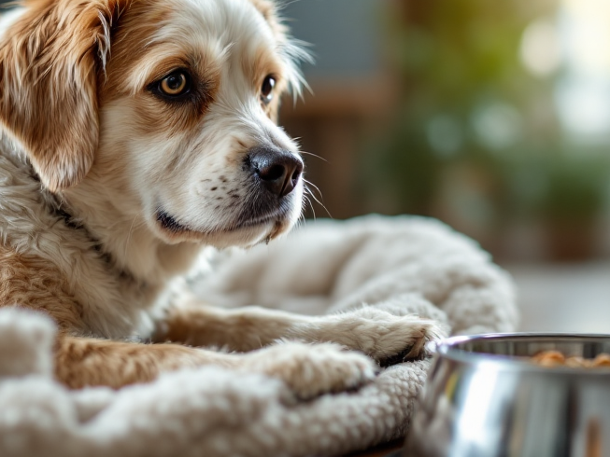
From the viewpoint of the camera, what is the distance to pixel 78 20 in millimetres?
1732

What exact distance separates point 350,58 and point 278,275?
2167 mm

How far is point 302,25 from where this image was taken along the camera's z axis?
15.1ft

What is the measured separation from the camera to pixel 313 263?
272 cm

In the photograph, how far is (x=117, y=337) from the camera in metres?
1.82

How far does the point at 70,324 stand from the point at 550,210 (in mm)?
3835

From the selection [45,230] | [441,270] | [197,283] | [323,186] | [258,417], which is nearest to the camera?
[258,417]

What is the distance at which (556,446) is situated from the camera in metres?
1.31

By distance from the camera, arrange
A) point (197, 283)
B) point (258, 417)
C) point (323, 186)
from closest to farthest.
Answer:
point (258, 417) < point (197, 283) < point (323, 186)

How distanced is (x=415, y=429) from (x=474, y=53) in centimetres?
380

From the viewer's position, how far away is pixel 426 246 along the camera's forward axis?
2.48 m

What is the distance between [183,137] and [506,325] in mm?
748

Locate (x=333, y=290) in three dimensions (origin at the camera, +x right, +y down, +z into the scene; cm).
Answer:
(7, 14, 269)

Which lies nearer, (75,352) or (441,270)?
(75,352)

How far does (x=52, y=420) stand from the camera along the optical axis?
1.27 meters

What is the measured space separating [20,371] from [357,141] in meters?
4.06

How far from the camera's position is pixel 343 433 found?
58.7 inches

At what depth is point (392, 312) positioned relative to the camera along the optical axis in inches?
77.4

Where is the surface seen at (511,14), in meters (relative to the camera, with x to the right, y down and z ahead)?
(0.94, -0.97, 5.20)

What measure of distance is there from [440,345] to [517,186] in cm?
371

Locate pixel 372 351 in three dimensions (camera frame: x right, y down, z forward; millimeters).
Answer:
(103, 187, 1766)

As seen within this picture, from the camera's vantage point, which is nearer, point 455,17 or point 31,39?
point 31,39

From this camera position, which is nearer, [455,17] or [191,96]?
[191,96]
